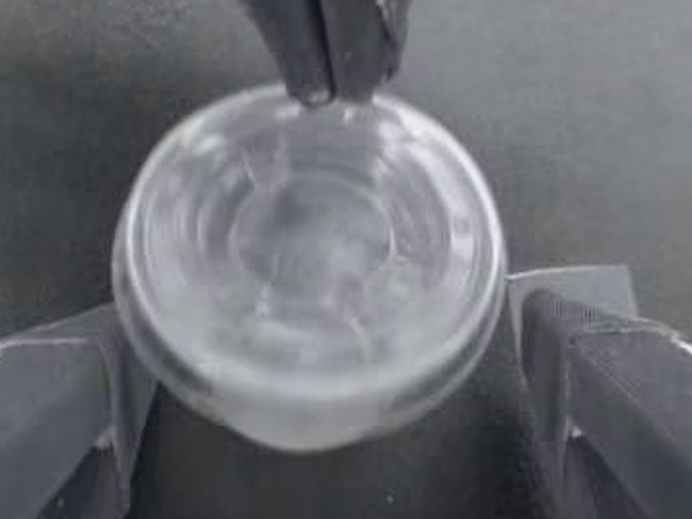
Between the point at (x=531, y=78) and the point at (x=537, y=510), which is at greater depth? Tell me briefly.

Looks like the point at (x=531, y=78).

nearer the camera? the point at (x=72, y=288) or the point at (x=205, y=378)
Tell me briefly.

That would be the point at (x=205, y=378).

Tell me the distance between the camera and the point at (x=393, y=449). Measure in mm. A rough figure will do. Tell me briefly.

Approximately 157 mm.

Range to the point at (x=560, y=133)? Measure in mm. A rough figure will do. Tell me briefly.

179 mm, roughly.

